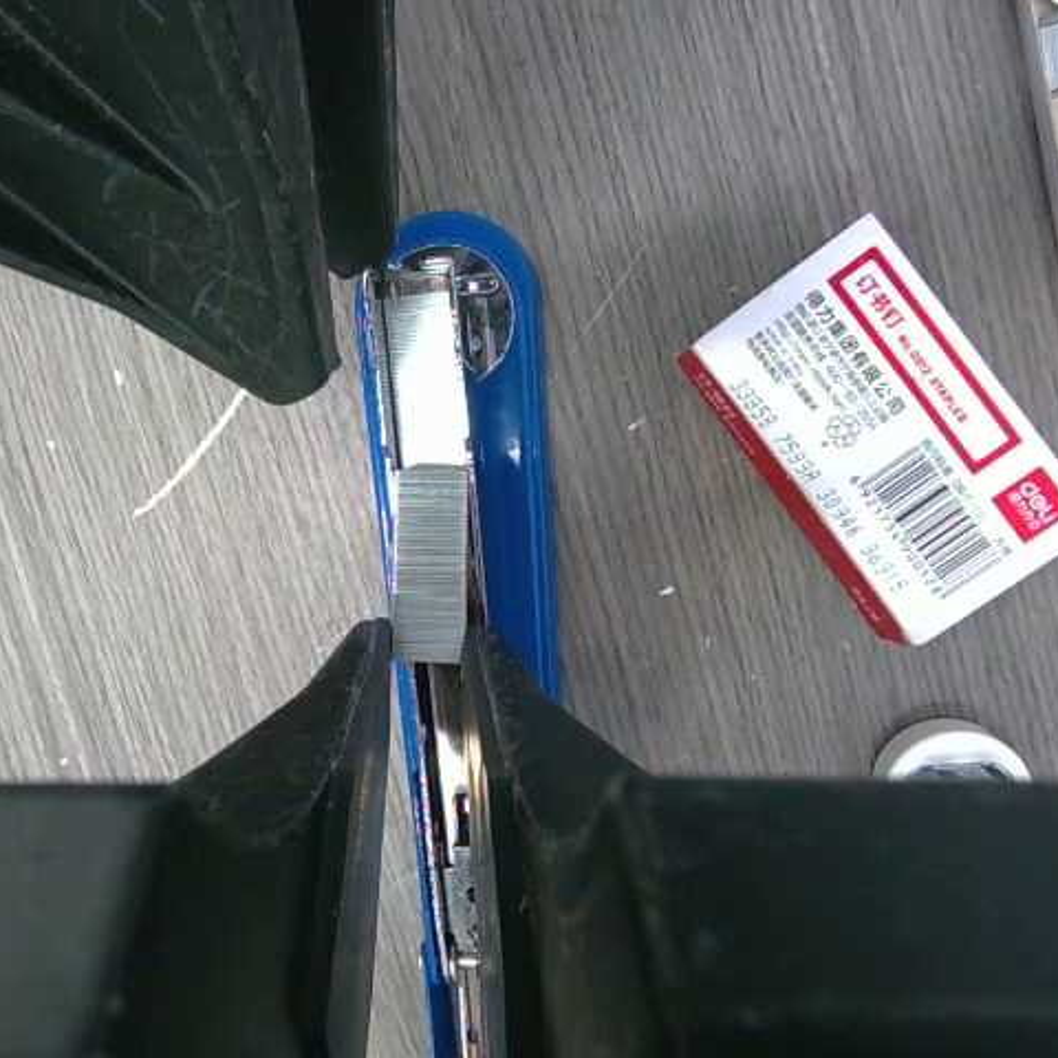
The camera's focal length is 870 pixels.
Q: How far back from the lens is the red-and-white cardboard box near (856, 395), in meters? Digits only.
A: 0.151
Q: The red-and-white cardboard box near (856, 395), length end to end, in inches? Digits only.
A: 2.6
